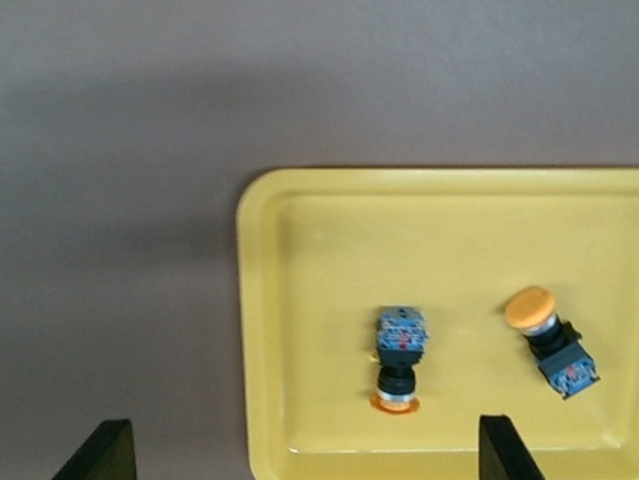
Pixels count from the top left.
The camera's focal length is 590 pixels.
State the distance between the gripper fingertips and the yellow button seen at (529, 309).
0.295 meters
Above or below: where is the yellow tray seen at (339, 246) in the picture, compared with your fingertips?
above
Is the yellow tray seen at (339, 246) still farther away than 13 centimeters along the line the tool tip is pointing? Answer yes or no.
yes
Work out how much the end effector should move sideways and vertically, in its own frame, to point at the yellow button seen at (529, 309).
0.145 meters right and 0.039 meters down
